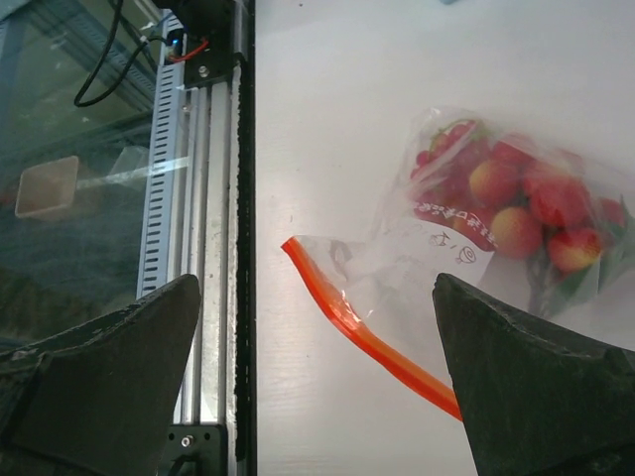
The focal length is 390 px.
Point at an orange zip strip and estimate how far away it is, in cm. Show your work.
Position in the image: (327, 297)
Endpoints: (288, 256), (451, 415)
Apparent size = √((451 - 288)² + (415 - 256)²) = 228 px
Physical size ≈ 15.2 cm
Distance from the camera = focal length · physical size / apparent size = 390 · 15.2 / 228 = 26.0 cm
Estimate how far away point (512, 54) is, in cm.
40.7
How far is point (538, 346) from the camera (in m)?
0.08
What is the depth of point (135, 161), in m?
0.51
